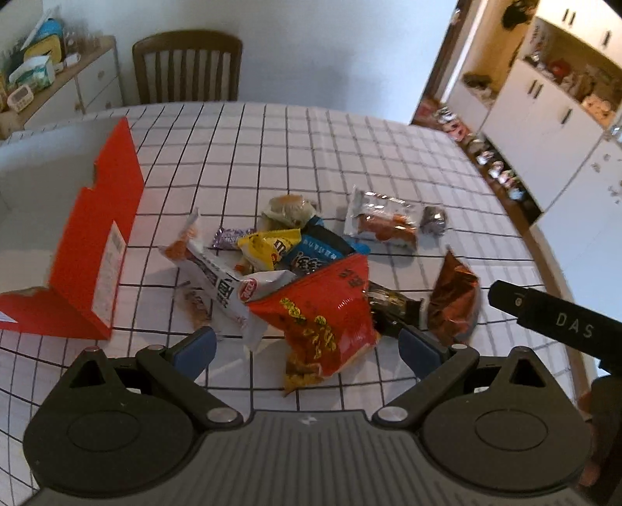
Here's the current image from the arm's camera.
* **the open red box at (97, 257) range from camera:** 19.6 cm.
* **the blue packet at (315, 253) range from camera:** 26.3 cm.
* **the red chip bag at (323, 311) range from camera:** 19.0 cm.
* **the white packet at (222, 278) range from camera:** 20.7 cm.
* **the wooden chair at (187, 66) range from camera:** 80.8 cm.
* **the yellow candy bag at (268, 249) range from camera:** 23.2 cm.
